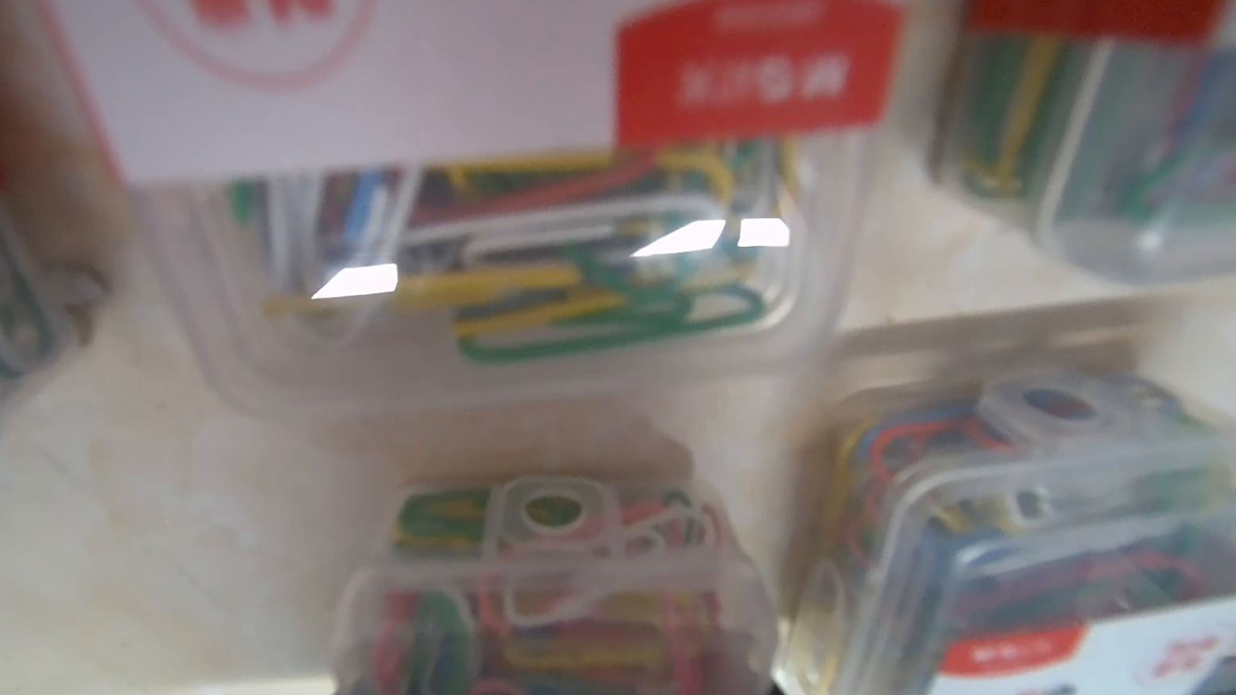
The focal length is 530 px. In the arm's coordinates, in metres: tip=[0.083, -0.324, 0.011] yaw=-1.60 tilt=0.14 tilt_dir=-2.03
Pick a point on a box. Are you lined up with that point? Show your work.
Box: at (1123, 118)
Going straight down, the gripper lands at: (551, 634)
Offset right in the image ~ 0.045 m
Offset up in the image ~ 0.085 m
Image right, in the arm's axes = (cos(yaw), sin(yaw)) = (cos(-1.60), sin(-1.60)) = (-0.029, -1.000)
Image up, in the arm's axes = (-sin(yaw), cos(yaw)) = (1.000, -0.029)
Move = offset right * image right + offset up * image up = 0.045 * (-0.029, -1.000) + 0.085 * (1.000, -0.029) = (0.084, -0.047) m
Target = tip + move = (0.083, -0.324) + (0.084, -0.047) = (0.167, -0.371) m
Distance to move = sqrt(0.084**2 + (-0.047)**2) = 0.096 m
Lined up (within 0.02 m)? 0.096 >= 0.02, so no
